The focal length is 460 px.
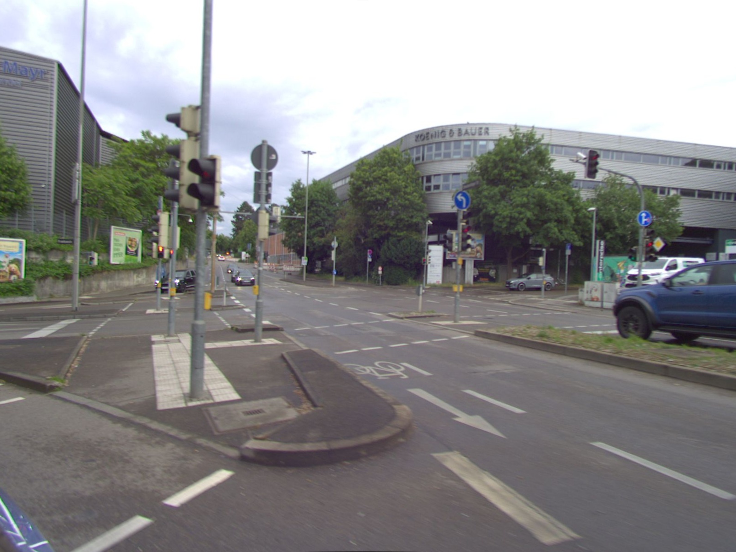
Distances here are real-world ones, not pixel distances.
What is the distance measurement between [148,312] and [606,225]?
4362 centimetres

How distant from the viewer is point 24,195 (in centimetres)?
3071

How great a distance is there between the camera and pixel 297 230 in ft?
229

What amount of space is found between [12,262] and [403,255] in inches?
1259

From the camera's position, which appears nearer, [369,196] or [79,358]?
[79,358]

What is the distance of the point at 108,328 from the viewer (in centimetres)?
1472

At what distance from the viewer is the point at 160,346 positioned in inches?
405

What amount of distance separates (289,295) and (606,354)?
2664 centimetres

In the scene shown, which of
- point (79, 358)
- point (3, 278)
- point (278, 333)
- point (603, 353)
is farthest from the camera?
point (3, 278)

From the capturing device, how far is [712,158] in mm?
54608

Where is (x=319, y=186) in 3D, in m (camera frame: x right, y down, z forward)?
(-7.44, -13.37, 70.73)

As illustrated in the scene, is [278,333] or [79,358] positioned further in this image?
[278,333]

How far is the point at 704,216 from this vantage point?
178 feet

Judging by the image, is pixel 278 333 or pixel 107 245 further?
pixel 107 245

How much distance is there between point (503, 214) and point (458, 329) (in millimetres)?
31010

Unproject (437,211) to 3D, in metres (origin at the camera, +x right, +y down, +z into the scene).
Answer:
(7.82, -6.99, 51.37)

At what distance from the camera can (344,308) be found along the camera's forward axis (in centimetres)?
2146

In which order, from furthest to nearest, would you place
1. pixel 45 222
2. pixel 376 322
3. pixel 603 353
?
pixel 45 222 → pixel 376 322 → pixel 603 353

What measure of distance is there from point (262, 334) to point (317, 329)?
3163 mm

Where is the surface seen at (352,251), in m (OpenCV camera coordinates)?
(-2.02, -3.02, 58.90)

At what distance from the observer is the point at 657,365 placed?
22.8 ft

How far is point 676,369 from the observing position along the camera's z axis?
6716 mm

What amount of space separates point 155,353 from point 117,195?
31056 millimetres
